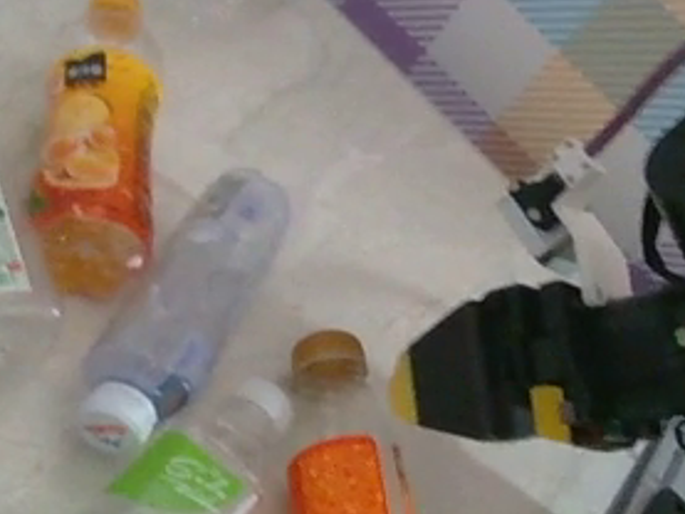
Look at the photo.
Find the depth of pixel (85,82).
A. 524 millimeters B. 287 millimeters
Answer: A. 524 millimeters
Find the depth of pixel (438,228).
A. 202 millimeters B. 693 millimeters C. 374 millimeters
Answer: B. 693 millimeters
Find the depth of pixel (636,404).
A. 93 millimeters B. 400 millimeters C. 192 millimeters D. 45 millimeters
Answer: B. 400 millimeters
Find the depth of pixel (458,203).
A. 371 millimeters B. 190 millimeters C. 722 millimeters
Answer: C. 722 millimeters
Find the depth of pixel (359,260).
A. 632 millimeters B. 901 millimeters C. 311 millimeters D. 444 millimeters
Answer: A. 632 millimeters
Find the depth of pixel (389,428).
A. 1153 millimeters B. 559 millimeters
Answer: B. 559 millimeters
